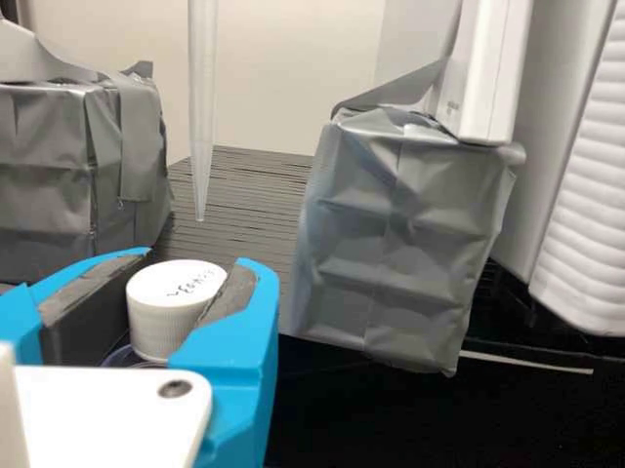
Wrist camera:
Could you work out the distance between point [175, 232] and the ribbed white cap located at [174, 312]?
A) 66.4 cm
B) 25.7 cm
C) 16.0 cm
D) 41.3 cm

B

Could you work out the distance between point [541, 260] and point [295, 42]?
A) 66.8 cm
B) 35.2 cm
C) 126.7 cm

A

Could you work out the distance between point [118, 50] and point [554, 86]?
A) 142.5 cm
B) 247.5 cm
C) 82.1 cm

C

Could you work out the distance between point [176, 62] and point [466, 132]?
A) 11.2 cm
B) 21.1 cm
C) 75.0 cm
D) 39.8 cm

C

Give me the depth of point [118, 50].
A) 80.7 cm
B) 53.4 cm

A

